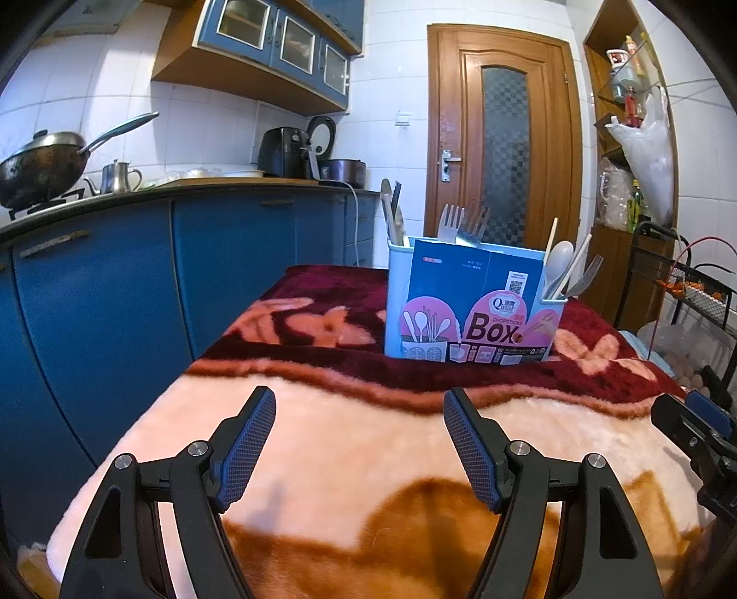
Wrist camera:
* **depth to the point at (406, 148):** 138.0 cm
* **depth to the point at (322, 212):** 106.5 cm
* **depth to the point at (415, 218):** 151.8 cm
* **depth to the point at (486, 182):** 127.6 cm
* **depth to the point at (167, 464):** 6.4 cm
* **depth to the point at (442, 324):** 24.4 cm
